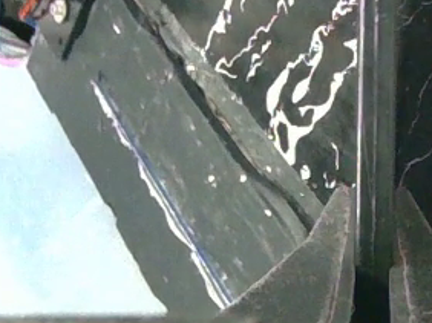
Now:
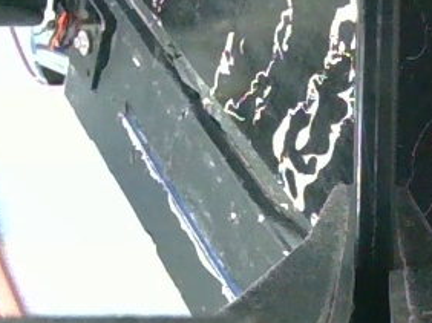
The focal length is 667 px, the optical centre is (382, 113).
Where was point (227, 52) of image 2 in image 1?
[225, 11]
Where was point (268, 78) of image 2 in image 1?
[269, 34]
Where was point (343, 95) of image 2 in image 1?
[350, 44]
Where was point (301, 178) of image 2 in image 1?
[294, 131]
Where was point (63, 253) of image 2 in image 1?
out of view
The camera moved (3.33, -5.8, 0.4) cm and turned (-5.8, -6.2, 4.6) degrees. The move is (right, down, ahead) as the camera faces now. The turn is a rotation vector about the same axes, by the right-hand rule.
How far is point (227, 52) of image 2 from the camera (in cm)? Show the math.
In image 1: (225, 11)
Lens distortion: small
With the camera's turn undone = (225, 11) rotated by (5.8, 6.2, -4.6) degrees = (287, -46)
Disparity in y = -46 - 52 = -98 px
Pixels from centre = -46 - 113 = -159 px
Depth = (focal length * move down - pixels from centre * move ahead) / disparity = (667 * (-5.8) - (-159) * 0.4) / (-98) = (-3868.6 - (-63.6)) / (-98) = -3805 / (-98) = 38.8 cm
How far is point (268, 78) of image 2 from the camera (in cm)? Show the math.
In image 1: (269, 34)
Lens distortion: small
With the camera's turn undone = (269, 34) rotated by (5.8, 6.2, -4.6) degrees = (332, -28)
Disparity in y = -28 - 78 = -106 px
Pixels from centre = -28 - 113 = -141 px
Depth = (focal length * move down - pixels from centre * move ahead) / disparity = (667 * (-5.8) - (-141) * 0.4) / (-106) = (-3868.6 - (-56.4)) / (-106) = -3812.2 / (-106) = 36.0 cm
